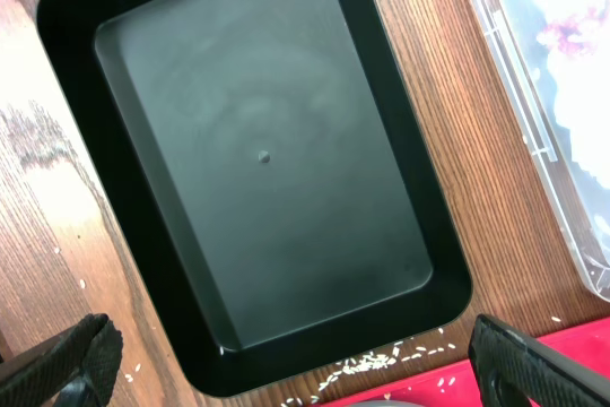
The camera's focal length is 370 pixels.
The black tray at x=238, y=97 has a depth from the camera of 252mm.
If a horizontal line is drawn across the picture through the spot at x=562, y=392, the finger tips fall above it.
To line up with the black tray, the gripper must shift left.
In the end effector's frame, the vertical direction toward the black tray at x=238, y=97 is up.
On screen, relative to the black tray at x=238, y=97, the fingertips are lower.
